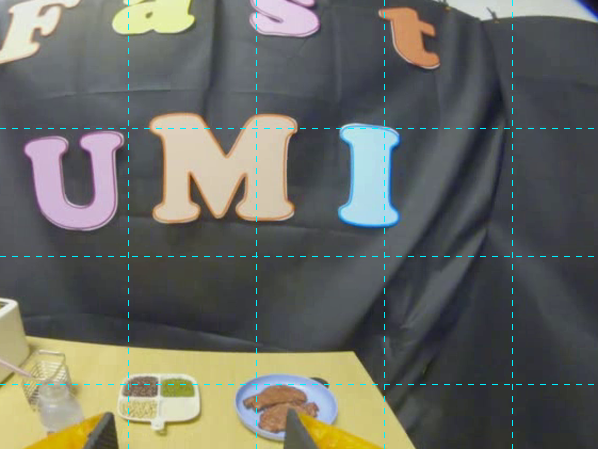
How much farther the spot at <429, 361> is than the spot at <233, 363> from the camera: two hundred six millimetres.
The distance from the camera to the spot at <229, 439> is four hundred fifty-nine millimetres.
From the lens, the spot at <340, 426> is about five hundred twenty-four millimetres away.
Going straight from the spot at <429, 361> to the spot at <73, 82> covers one thousand three hundred forty-five millimetres.
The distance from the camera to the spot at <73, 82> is seven hundred twenty-three millimetres.
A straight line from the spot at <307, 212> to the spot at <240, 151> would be two hundred thirty-six millimetres long.
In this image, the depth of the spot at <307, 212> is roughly eight hundred seventy millimetres.
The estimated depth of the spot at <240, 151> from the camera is eight hundred twenty-four millimetres.
